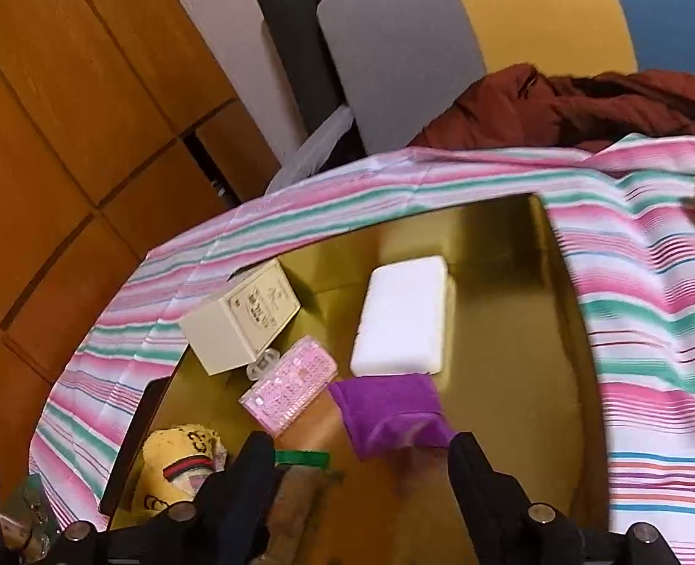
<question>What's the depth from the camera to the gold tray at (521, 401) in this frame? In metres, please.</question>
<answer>0.181 m, roughly.</answer>
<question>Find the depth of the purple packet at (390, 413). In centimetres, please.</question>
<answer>Estimated at 16.8 cm.</answer>
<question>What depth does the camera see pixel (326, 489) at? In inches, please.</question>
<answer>Approximately 7.5 in.</answer>
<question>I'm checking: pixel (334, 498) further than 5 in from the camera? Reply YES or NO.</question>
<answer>YES</answer>
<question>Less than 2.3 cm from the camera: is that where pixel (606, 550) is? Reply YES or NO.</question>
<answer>NO</answer>
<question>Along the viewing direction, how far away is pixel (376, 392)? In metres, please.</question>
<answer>About 0.181 m.</answer>
